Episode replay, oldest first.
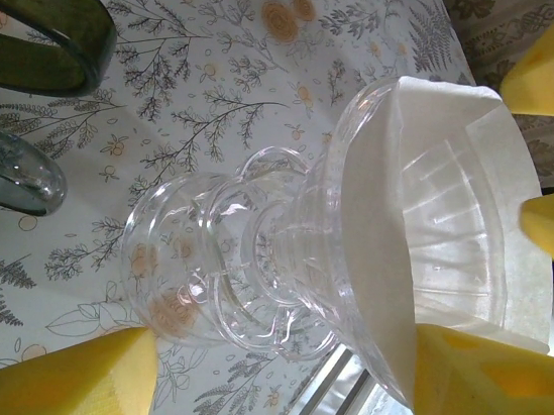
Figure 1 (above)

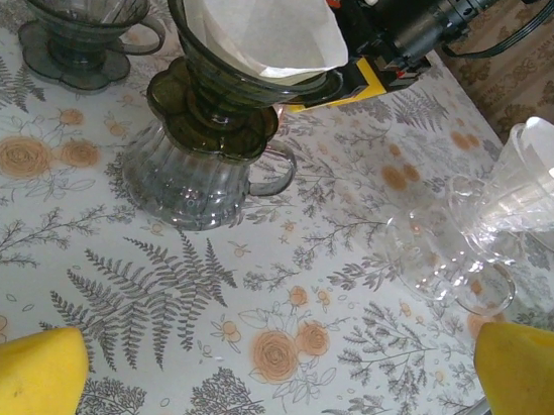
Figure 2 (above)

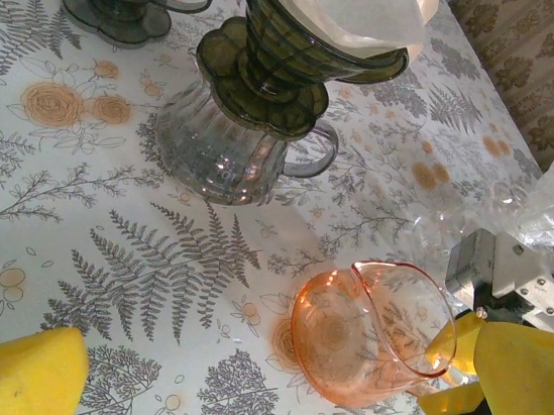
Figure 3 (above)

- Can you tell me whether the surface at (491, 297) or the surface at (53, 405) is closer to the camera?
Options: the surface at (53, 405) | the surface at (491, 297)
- the surface at (53, 405)
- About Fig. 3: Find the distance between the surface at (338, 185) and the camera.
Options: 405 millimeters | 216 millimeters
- 405 millimeters
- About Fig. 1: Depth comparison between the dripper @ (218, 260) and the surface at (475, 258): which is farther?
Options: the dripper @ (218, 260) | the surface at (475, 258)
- the dripper @ (218, 260)
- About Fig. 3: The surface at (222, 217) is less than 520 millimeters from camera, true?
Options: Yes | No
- Yes
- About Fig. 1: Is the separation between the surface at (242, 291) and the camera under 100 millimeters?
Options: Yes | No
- No
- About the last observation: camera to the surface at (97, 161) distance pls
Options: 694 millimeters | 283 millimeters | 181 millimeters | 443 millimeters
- 283 millimeters
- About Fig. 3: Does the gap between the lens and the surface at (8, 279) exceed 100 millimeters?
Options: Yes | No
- Yes
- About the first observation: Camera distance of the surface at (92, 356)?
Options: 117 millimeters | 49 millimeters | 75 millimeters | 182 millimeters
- 75 millimeters
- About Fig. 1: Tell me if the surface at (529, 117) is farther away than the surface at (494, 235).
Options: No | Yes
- Yes
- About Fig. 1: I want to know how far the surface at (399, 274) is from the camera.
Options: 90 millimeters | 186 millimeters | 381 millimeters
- 90 millimeters
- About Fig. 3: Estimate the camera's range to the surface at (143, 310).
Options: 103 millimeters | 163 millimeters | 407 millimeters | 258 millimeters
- 258 millimeters
